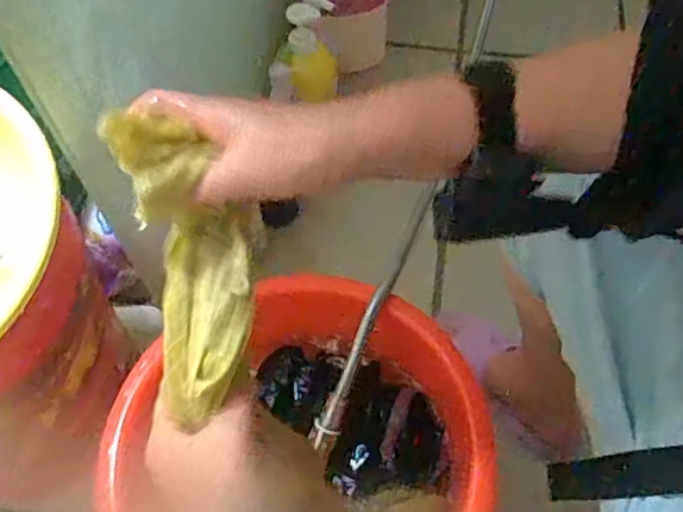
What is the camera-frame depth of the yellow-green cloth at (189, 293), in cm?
37.1
